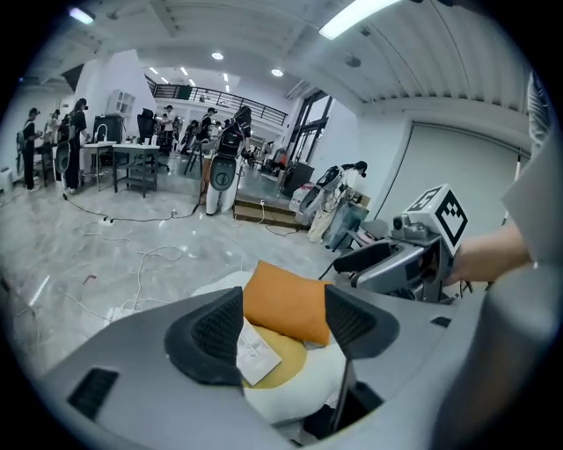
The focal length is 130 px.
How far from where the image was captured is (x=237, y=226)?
1697mm

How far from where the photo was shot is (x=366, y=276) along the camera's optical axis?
0.118 metres

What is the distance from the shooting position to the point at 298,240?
1.927m

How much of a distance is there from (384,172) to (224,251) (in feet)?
8.030

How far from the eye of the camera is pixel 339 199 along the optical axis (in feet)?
5.571

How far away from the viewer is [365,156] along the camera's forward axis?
2.013m

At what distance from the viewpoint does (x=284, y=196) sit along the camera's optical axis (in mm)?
3006

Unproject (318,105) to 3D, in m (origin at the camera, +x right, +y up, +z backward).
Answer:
(1.429, 4.550, -4.054)

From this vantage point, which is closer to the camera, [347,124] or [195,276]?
[195,276]

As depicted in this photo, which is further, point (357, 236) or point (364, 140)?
point (364, 140)

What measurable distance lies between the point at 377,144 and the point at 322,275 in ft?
7.534

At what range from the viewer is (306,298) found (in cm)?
65.7

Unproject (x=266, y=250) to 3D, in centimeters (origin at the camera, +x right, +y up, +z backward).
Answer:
(-16.8, -30.3, -147.2)

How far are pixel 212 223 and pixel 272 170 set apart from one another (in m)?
5.108

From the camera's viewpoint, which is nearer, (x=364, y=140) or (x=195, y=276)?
(x=195, y=276)

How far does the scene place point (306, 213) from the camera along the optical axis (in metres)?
2.163

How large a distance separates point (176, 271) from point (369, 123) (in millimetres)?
3525

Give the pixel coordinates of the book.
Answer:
(258, 355)
